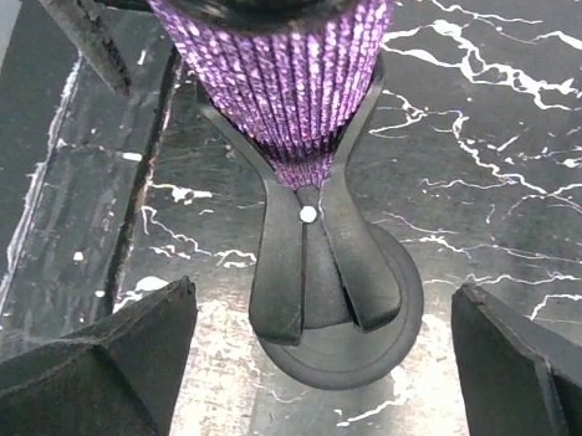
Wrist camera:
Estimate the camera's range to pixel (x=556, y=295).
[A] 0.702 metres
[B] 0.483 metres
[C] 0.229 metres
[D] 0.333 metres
D
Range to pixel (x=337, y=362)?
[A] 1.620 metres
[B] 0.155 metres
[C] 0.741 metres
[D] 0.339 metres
D
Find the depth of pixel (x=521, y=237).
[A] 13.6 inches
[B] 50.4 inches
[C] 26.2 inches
A
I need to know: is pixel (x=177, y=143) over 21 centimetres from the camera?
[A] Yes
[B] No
A
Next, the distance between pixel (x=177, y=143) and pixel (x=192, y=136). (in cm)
1.2 centimetres.
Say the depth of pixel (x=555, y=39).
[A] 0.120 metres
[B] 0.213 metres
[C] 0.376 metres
C
